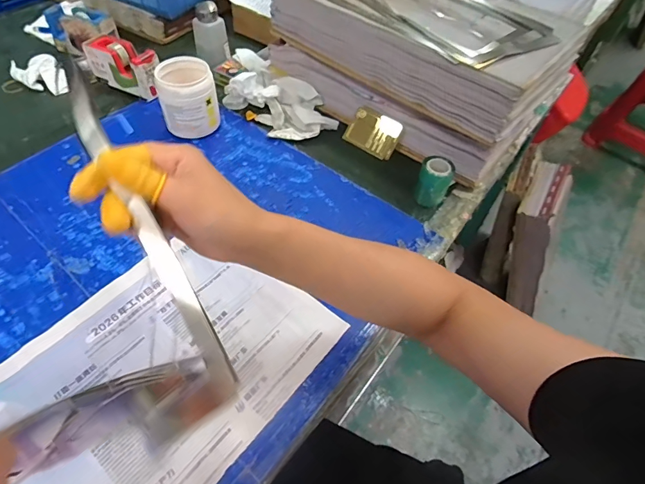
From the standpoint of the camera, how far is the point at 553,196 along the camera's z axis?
1.108 meters

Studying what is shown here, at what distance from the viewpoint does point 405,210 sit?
630 mm

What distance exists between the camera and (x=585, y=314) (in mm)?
1447

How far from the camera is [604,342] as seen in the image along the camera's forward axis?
139.2 cm

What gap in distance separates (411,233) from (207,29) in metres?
0.550

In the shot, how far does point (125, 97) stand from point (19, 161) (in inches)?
8.91

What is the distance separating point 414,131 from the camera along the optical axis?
0.671 m

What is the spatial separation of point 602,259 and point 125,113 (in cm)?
169.9

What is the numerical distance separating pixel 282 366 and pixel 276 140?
1.336 feet

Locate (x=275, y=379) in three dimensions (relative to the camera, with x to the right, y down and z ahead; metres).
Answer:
(-0.055, 0.157, 0.446)

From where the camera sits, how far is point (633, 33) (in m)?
1.973

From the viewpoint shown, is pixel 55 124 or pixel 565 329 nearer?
pixel 55 124

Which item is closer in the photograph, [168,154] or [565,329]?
[168,154]

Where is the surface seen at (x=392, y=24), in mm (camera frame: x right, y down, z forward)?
(103, -324, 591)

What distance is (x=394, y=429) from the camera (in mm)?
1158

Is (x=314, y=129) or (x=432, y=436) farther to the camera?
(x=432, y=436)

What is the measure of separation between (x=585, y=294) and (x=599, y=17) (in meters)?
0.917

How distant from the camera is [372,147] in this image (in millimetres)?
695

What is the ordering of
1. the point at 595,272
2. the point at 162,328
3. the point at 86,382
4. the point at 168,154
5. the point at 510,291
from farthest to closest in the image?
1. the point at 595,272
2. the point at 510,291
3. the point at 162,328
4. the point at 86,382
5. the point at 168,154

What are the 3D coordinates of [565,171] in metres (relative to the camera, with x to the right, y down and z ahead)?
(0.682, -0.198, 1.143)

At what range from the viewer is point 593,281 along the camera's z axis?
4.954ft

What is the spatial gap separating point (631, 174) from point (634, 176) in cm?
1.4

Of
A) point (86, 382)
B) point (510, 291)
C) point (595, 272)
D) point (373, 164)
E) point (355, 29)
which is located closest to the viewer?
point (86, 382)
